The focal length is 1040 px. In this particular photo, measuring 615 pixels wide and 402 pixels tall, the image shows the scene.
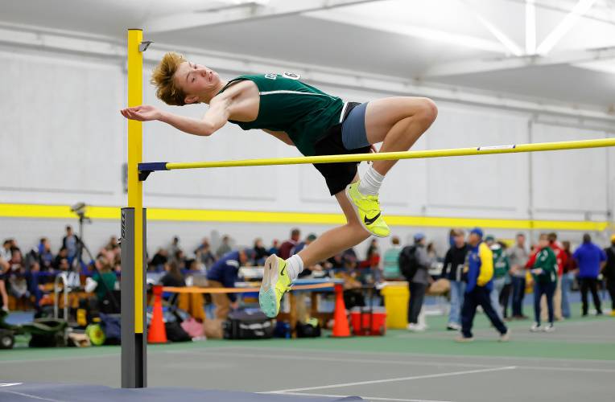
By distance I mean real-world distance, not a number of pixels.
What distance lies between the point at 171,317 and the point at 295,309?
4.33 m

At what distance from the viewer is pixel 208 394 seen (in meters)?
5.92

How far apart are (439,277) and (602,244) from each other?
1543cm

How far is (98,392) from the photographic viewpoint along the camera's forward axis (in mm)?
6016

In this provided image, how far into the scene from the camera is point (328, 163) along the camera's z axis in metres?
6.15

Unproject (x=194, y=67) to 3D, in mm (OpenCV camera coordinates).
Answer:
(-662, -785, 6086)

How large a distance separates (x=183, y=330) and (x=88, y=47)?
10.5 meters

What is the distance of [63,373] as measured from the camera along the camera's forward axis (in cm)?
1141

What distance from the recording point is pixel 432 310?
81.4ft

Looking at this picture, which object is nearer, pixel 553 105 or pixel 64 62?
pixel 64 62

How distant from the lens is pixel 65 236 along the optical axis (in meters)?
23.8

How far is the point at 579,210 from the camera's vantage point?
38562 mm

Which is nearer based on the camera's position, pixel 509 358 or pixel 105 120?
pixel 509 358

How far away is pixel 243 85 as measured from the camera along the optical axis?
19.3 ft

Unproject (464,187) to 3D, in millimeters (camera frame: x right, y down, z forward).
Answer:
(5142, -434, 33969)

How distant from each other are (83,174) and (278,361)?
13092 millimetres

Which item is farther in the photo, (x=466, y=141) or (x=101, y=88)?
(x=466, y=141)

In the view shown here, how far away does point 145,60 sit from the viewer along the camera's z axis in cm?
2539

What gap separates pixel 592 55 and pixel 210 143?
10.3 meters

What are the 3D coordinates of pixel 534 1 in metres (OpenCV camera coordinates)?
(5.64, -4.98, 25.88)

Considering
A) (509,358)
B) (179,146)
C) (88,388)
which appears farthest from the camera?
(179,146)

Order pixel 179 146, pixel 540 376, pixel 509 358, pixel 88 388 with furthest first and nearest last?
pixel 179 146 → pixel 509 358 → pixel 540 376 → pixel 88 388

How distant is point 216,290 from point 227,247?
398 inches
